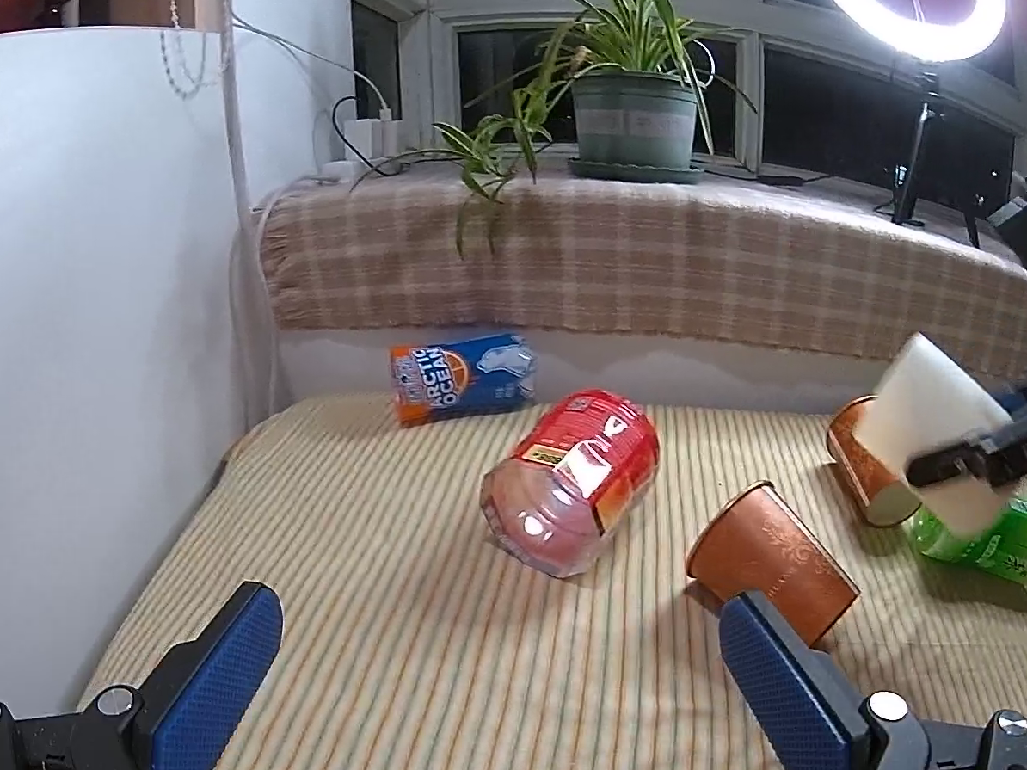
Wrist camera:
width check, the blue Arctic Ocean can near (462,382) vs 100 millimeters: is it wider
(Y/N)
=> N
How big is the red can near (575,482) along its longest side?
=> approximately 115 millimeters
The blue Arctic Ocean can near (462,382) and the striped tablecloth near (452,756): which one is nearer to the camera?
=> the striped tablecloth
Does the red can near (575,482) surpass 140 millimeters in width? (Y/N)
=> N
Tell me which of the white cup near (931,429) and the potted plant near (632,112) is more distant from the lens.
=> the potted plant
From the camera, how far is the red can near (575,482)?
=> approximately 264 millimeters
